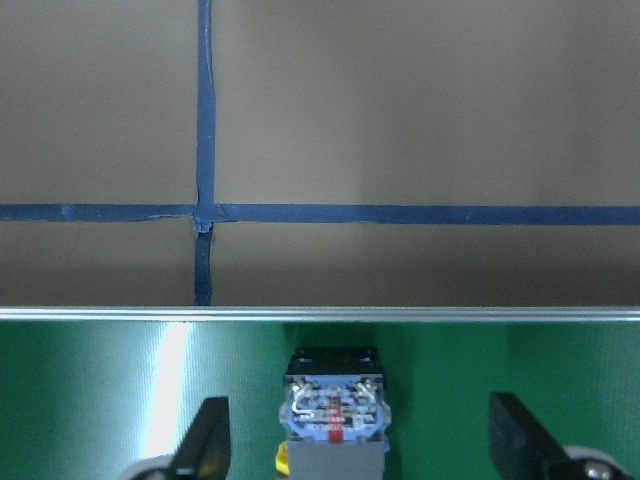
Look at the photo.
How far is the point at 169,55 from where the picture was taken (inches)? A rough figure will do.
10 inches
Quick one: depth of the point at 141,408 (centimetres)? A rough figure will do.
19 centimetres
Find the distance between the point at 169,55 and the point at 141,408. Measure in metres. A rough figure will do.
0.18 metres
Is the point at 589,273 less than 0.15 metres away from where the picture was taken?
No
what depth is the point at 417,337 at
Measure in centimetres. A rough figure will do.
18 centimetres
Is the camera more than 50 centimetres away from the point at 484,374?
No
